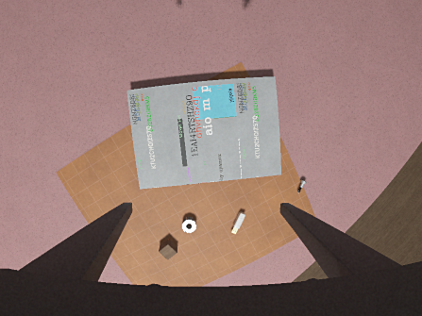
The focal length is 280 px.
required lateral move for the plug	right
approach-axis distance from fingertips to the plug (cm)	30.9
